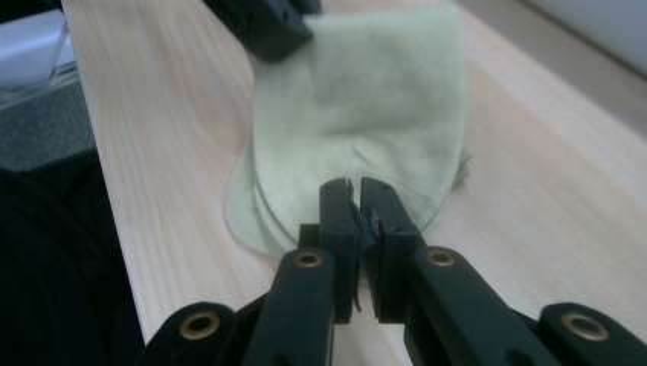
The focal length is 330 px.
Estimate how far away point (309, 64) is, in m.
0.100
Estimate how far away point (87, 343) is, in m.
0.193
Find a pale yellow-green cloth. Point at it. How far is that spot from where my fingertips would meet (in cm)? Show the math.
Where the fingertips would meet: at (349, 202), depth ~ 11.2 cm
Pale yellow-green cloth: at (360, 99), depth ~ 10.2 cm
Forward = object depth - fingertip depth = 10.2 - 11.2 = -1.0 cm
Right of the fingertips ~ 0.3 cm
Down from the fingertips ~ -3.2 cm
Straight-line distance = sqrt(forward**2 + right**2 + down**2) = sqrt((-1.0)**2 + 0.3**2 + (-3.2)**2) = 3.4 cm
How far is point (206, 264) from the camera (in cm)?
12.8
